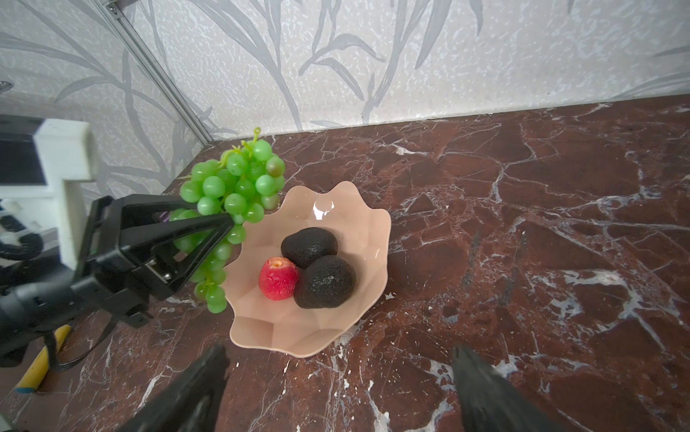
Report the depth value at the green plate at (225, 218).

no green plate visible

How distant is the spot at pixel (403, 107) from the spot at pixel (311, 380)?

21.7 inches

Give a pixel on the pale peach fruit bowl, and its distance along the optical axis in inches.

(336, 209), 15.9 inches

